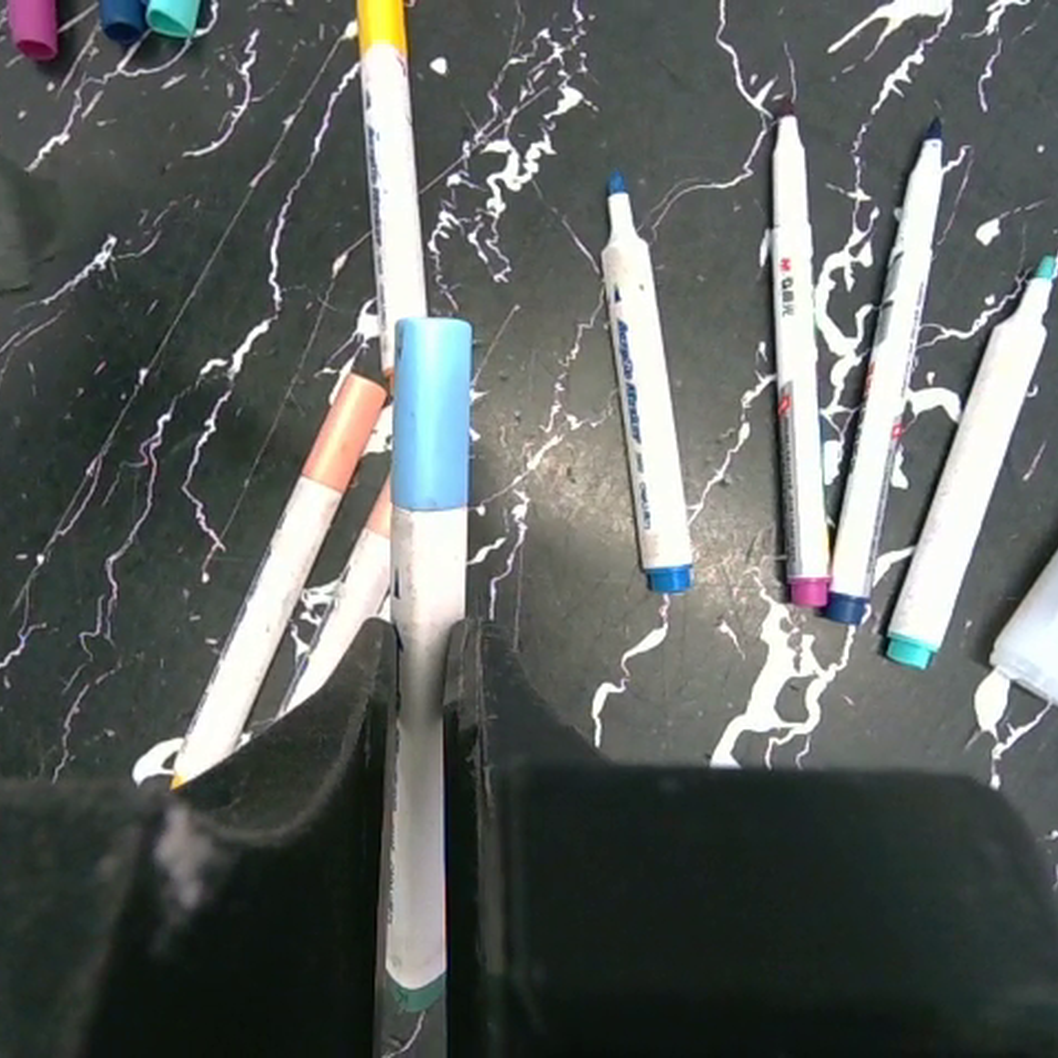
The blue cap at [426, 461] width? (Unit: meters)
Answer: 0.012 m
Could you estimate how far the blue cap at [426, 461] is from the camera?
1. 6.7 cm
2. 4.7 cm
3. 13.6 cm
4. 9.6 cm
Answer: 3
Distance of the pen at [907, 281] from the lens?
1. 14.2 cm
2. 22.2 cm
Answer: 2
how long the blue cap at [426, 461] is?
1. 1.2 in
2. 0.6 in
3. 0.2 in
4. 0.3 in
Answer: 1
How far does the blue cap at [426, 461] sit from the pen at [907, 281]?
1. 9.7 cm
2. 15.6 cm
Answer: 2
